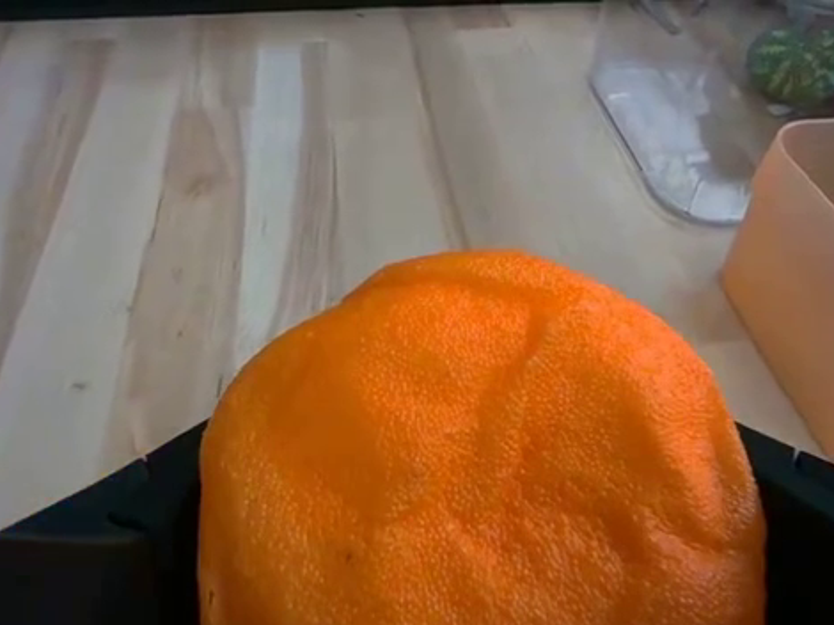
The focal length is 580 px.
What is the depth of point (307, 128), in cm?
31.4
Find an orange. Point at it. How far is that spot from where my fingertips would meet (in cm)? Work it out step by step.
Where the fingertips would meet: at (465, 413), depth ≈ 10.9 cm
Orange: at (478, 478), depth ≈ 6.2 cm
Forward = object depth - fingertip depth = 6.2 - 10.9 = -4.7 cm
Right of the fingertips ≈ -0.3 cm
Down from the fingertips ≈ -0.1 cm
Total distance = √(forward² + right² + down²) = √((-4.7)² + (-0.3)² + (-0.1)²) = 4.7 cm
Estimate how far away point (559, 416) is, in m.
0.065
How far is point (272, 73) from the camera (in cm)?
34.8
